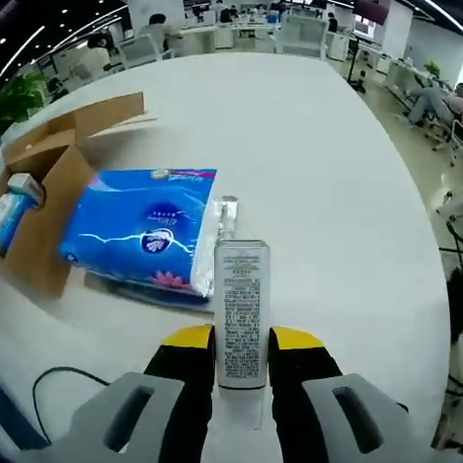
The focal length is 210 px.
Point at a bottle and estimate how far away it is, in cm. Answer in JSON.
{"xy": [242, 312], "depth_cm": 9.5}
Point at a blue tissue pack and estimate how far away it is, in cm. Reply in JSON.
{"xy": [146, 231], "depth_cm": 13.1}
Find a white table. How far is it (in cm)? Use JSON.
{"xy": [319, 172], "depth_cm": 24.2}
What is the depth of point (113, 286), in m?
0.182
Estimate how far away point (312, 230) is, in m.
0.202
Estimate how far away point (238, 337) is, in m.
0.093
